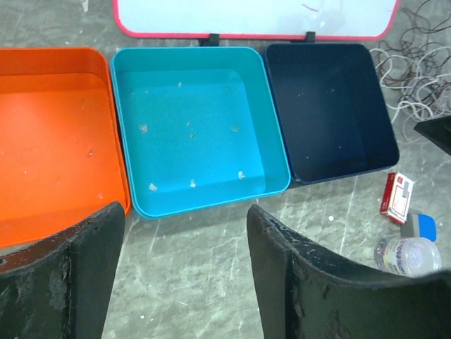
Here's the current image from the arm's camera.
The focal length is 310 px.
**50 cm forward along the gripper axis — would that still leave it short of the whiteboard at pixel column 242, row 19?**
no

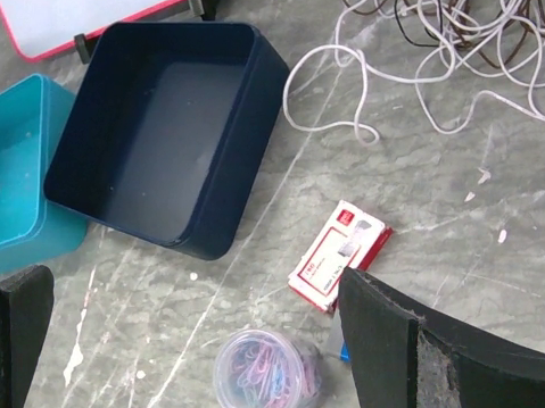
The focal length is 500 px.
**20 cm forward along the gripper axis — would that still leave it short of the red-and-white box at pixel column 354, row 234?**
no

